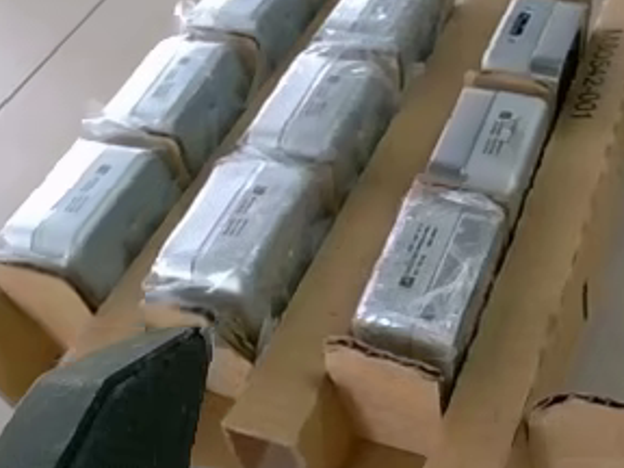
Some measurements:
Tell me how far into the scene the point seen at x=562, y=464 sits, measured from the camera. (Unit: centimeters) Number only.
16.8
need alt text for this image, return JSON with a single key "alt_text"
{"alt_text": "Rows of light grey rectangular units, most in clear plastic, held in brown cardboard packaging"}
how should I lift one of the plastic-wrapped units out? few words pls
Grip its sides, lift straight up
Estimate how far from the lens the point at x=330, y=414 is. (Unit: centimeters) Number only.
18.4
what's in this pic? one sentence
Three rows of light grey block-shaped units, most wrapped in clear plastic, sit between brown cardboard dividers, with a dark gripper finger at the lower left.
